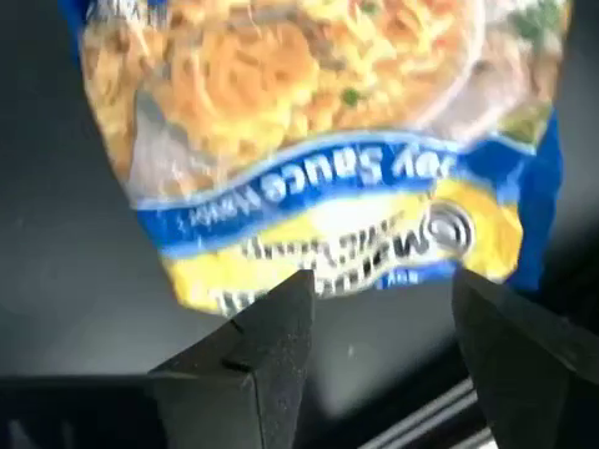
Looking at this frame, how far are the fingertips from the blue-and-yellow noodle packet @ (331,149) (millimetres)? 42 millimetres
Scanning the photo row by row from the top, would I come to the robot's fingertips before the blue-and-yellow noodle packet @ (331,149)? no
